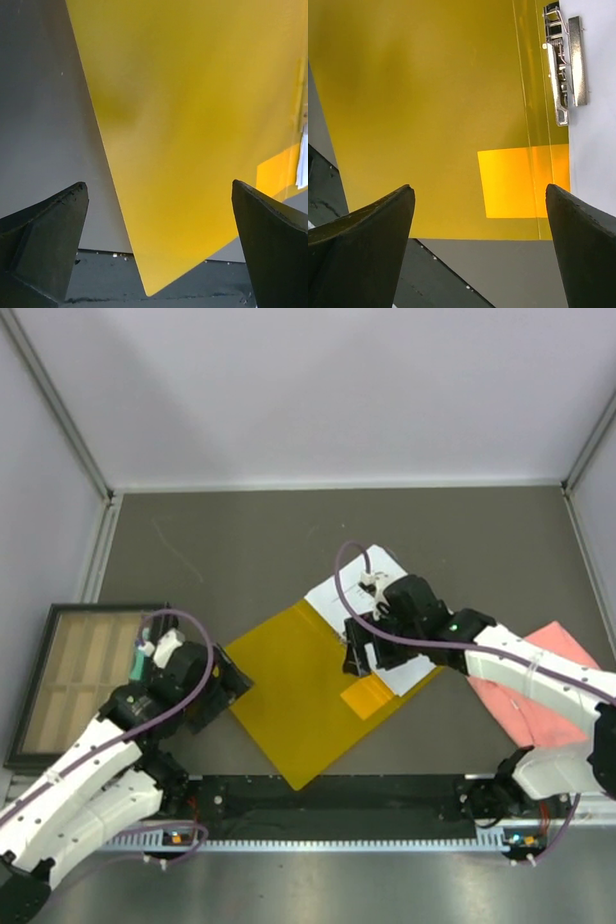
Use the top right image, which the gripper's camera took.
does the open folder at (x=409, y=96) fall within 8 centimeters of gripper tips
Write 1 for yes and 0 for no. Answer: 0
